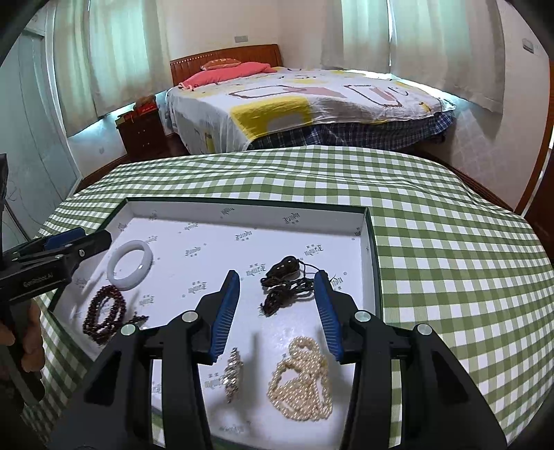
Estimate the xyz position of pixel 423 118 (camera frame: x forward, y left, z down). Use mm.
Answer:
(784, -729, -523)

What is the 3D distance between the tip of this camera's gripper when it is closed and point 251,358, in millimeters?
69

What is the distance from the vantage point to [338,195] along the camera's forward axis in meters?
0.26

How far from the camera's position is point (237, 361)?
0.431ft

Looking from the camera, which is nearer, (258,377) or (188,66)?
(258,377)

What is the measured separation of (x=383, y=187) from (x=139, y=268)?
325 millimetres

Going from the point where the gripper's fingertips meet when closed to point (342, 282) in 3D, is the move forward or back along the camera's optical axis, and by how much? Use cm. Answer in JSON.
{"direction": "forward", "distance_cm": 4.9}

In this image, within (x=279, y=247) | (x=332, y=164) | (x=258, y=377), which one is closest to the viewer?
(x=258, y=377)

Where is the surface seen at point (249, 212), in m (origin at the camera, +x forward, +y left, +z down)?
(0.230, 0.030, -0.012)

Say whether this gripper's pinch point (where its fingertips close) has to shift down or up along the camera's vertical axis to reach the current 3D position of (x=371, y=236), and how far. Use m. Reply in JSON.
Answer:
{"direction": "up", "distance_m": 0.025}

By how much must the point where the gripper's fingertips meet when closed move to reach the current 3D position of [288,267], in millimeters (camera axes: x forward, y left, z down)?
(51, -9, 1)

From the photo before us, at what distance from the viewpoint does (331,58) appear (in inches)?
58.41

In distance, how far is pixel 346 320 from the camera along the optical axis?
0.07 metres

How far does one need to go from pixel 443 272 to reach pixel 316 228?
150mm

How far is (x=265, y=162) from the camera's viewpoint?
389mm

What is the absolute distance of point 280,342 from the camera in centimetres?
14.5

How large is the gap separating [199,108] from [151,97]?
1.57 meters

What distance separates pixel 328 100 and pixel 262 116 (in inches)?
8.45

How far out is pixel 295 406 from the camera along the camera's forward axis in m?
0.10

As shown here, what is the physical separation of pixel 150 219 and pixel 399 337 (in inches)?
12.33

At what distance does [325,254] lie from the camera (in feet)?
0.67

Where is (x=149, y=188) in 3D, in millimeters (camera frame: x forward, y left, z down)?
(345, 238, -65)

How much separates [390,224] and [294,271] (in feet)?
0.43

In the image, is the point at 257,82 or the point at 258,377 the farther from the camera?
the point at 257,82

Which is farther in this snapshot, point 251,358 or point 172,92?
point 172,92

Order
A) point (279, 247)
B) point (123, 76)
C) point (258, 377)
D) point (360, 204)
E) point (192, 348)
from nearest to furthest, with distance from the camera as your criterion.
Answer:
point (192, 348)
point (258, 377)
point (279, 247)
point (360, 204)
point (123, 76)

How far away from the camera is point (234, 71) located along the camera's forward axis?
64.41 inches
